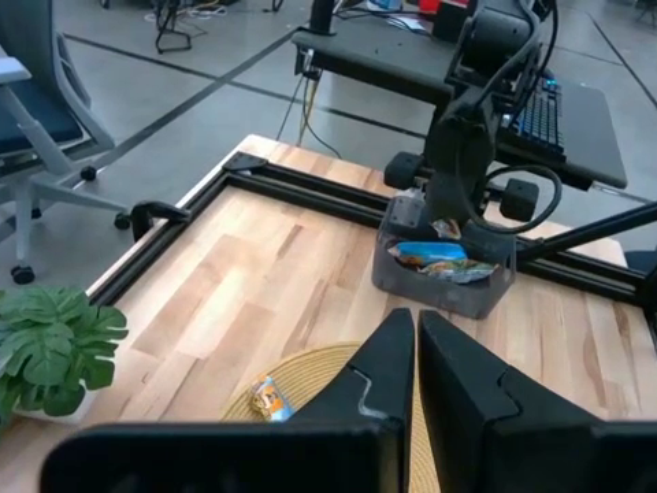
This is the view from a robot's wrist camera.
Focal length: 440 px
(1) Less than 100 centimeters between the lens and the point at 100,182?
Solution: No
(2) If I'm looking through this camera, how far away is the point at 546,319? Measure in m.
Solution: 0.625 meters
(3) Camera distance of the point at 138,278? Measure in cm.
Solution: 59.5 centimeters
